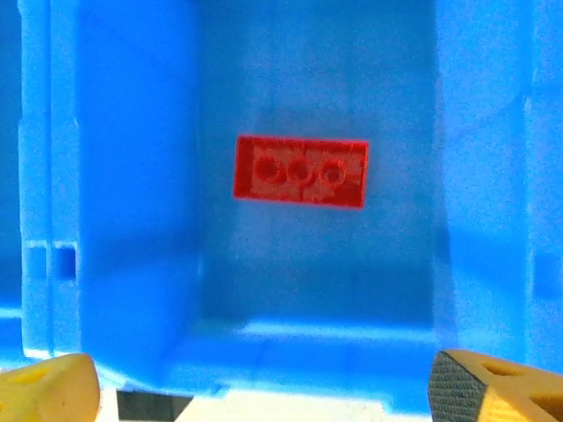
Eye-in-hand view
Input: How much farther forward along the approach axis is the red brick at [301, 171] than the fingertips?
A: 303 mm
B: 135 mm
C: 202 mm
D: 90 mm
Output: B
Input: Looking at the image, is the red brick at [301, 171] situated on the gripper's left or right?
A: left
B: right
Output: B
